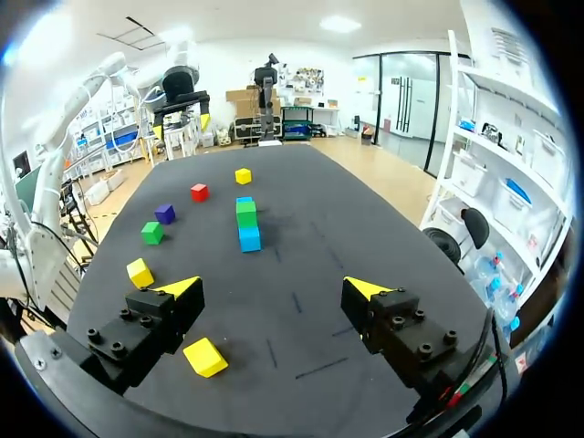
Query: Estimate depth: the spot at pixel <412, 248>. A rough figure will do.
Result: 11 in
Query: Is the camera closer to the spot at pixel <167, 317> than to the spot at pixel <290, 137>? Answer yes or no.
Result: Yes
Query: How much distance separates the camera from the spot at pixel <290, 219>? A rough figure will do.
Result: 14 in
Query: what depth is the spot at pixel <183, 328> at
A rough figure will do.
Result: 3 in
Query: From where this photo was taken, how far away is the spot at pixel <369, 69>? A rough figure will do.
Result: 134 in
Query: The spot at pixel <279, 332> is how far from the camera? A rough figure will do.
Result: 7 in
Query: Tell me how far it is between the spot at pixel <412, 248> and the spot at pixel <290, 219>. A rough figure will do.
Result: 9 in
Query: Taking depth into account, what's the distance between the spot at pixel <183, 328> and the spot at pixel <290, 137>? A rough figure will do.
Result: 170 in
